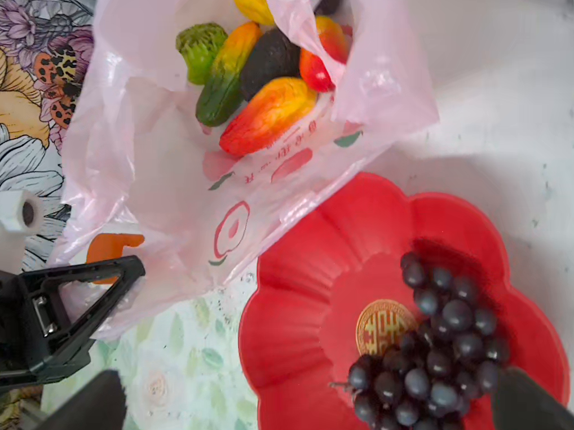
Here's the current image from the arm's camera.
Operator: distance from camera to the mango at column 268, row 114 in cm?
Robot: Approximately 39.7 centimetres.
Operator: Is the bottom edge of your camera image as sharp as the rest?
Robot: No, it has blurry dark patches.
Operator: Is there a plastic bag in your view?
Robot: Yes, there is.
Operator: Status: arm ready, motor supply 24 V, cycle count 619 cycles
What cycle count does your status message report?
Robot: 619 cycles
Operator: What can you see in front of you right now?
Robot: A pink plastic bag holding colourful toy-like fruits and vegetables sits beside a red scalloped dish with a bunch of dark grapes, with part of a black gripper at the left edge.
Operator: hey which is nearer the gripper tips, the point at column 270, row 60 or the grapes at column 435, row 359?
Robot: The grapes.
